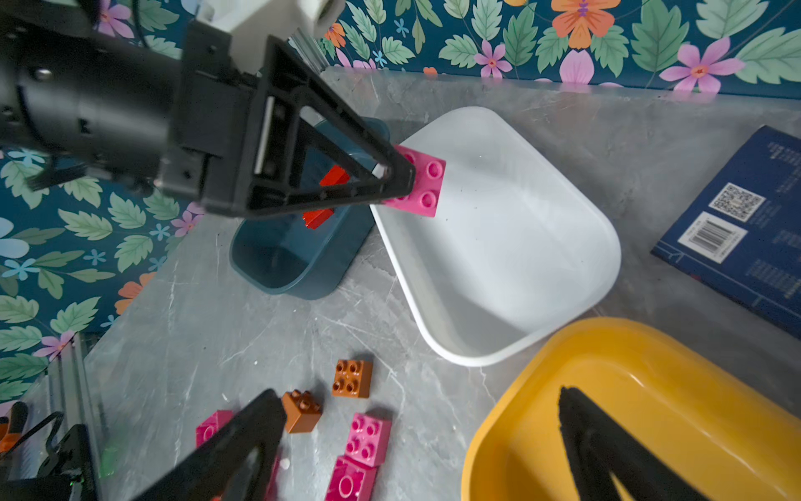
Projected onto the approach axis, the distance from the fingertips to the yellow bin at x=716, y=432 comes to 5 cm.
In the left-right direction, the pink brick at x=368, y=439 is displaced from the claw by 4 cm to the left.
The axial distance from the jaws to the white container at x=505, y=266 is 19 cm.
To line the gripper up with the yellow bin, it should move 19 cm to the right and 10 cm down.
From the look of it, the pink brick at x=368, y=439 is 25 cm from the camera.
With respect to the fingers, the white container is located on the right.
In my own camera frame, to point at the pink brick at x=368, y=439 I have to go down.
